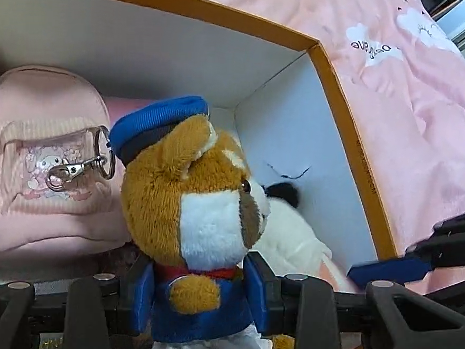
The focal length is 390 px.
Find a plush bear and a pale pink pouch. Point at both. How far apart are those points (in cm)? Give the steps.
Plush bear: at (195, 206), depth ≈ 13.4 cm
Pale pink pouch: at (40, 116), depth ≈ 21.3 cm
Gap across the image ≈ 10.1 cm
Depth gap = 21.3 - 13.4 = 7.9 cm
Distance = sqrt(gap across the image^2 + depth gap^2) = sqrt(10.1^2 + 7.9^2) = 12.8 cm
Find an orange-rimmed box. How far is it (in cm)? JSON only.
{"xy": [137, 39], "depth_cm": 24.0}
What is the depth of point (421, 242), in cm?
21.1
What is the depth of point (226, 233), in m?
0.134
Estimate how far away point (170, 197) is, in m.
0.135
